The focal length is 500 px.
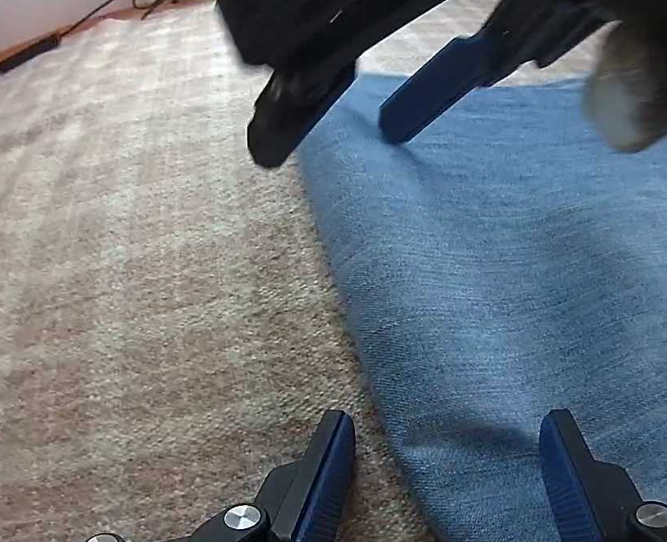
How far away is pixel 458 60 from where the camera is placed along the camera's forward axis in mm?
169

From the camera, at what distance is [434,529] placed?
4.47 inches

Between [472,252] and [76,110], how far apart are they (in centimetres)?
29.1

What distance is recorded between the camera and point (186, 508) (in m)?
0.123

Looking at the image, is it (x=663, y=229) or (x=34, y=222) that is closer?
(x=663, y=229)

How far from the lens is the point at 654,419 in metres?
0.121

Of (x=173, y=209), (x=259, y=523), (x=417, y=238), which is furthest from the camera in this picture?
(x=173, y=209)

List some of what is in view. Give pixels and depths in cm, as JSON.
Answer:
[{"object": "bed", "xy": [52, 284], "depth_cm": 18.9}, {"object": "pants", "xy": [535, 275], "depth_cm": 16.2}]

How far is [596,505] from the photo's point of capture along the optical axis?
0.235 ft

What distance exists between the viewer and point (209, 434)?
0.456 feet

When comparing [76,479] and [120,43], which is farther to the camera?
[120,43]

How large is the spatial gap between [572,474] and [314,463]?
2.09 inches

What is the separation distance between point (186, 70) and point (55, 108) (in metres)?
0.105

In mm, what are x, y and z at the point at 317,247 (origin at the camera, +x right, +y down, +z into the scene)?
(-6, -9, 193)

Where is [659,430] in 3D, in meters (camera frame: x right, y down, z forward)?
(0.095, 0.048, 0.118)

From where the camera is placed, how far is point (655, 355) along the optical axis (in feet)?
0.444

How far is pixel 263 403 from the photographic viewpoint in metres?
0.145

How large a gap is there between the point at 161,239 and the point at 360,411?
11.5 centimetres
